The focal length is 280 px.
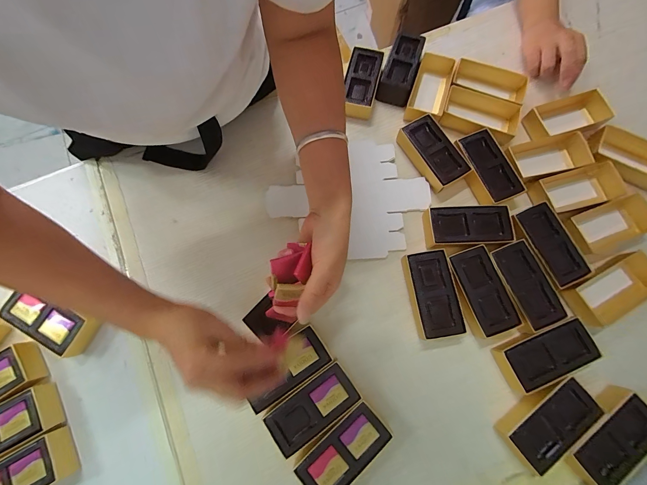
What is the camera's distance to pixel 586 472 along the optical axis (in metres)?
0.317

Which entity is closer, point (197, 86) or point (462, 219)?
point (197, 86)

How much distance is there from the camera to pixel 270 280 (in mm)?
277

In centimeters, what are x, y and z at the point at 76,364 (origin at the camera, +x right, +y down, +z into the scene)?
(-34.1, 16.9, 38.2)

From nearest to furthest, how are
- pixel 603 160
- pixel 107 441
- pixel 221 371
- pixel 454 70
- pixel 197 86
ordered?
pixel 221 371, pixel 197 86, pixel 107 441, pixel 603 160, pixel 454 70

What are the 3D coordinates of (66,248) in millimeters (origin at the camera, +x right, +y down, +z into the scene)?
(-241, 5, 259)

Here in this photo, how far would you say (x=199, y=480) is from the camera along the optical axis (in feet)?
1.137

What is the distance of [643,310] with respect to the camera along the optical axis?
0.426 metres

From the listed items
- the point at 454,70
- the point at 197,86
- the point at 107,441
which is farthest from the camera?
the point at 454,70

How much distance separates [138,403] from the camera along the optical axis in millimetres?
367

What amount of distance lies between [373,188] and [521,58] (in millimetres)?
371

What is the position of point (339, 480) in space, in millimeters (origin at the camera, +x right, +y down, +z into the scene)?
(19, 275, 320)

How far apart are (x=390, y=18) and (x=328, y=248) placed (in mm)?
1320

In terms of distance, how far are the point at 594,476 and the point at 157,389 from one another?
21.17 inches

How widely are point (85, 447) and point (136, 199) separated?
34.3 cm

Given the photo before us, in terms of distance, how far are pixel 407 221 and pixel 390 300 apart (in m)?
0.123

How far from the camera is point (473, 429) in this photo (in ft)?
1.172

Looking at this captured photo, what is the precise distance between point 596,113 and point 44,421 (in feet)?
2.951

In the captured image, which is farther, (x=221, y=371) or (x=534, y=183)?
(x=534, y=183)

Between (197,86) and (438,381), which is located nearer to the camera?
(197,86)

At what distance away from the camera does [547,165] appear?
0.468 metres

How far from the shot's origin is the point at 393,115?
1.540ft

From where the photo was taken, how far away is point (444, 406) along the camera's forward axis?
0.367 meters
